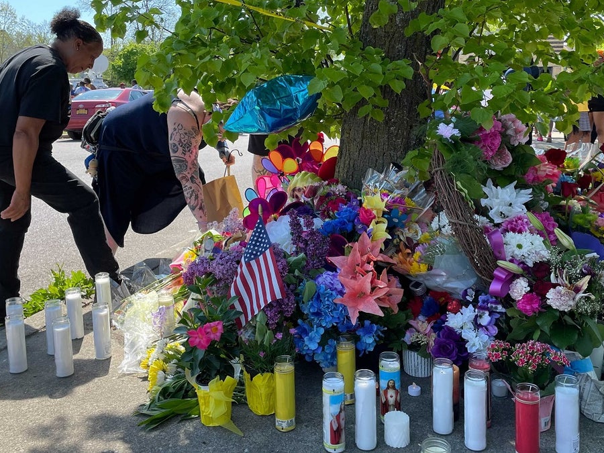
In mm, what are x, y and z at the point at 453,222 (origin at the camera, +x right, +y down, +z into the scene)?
(650, -17, 2801)

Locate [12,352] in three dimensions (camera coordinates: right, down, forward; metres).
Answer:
(-1.38, 0.60, 3.15)

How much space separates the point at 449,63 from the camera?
3.10 metres

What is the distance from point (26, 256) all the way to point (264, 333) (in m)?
3.73

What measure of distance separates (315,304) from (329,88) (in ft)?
3.06

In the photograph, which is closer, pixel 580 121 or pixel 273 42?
pixel 273 42

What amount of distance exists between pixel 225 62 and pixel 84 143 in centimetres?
225

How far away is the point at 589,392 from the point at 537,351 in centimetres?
28

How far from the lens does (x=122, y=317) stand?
3.43 m

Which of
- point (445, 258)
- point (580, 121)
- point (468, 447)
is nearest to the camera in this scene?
point (468, 447)

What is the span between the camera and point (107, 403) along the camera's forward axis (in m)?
2.86

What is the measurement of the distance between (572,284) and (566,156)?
154cm

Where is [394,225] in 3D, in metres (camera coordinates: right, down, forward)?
(0.44, -0.01, 3.12)

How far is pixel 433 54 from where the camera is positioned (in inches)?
139

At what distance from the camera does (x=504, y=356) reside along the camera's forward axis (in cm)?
253

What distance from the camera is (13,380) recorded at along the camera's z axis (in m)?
3.11

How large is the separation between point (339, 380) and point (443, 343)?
2.01 feet

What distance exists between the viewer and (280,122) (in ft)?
11.6

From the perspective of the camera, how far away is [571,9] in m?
3.28

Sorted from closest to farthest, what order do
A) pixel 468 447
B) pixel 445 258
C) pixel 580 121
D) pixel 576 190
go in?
1. pixel 468 447
2. pixel 445 258
3. pixel 576 190
4. pixel 580 121

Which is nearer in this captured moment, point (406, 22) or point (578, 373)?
point (578, 373)

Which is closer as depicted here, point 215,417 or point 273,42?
point 215,417

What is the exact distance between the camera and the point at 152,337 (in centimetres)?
321
